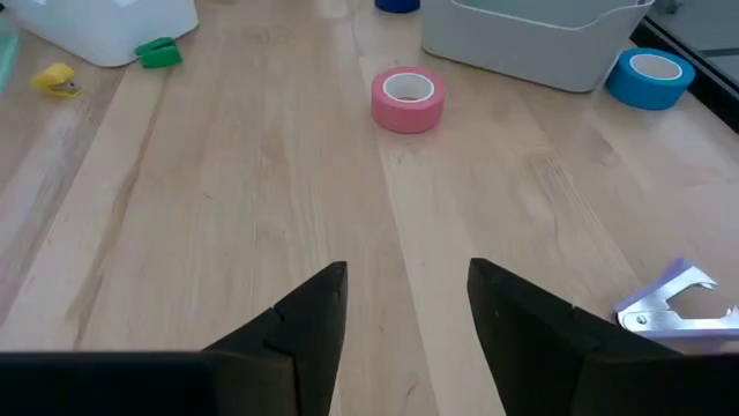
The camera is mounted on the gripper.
Operator: After exchanging the two side halves of this picture, would the left half contain the staple remover?
Robot: yes
Operator: Would the staple remover need a longer hook than the blue roll to pull it in to the camera?
Robot: no
Operator: If the staple remover were moved to exactly where the blue roll is, would it look bigger in the photo?
Robot: no
Operator: Scanning the photo from top to bottom, which of the staple remover or the blue roll would you reach first?
Robot: the blue roll
Operator: Trimming the image upward from its lower edge, which of the staple remover or the blue roll is the first to be trimmed off?
Robot: the staple remover
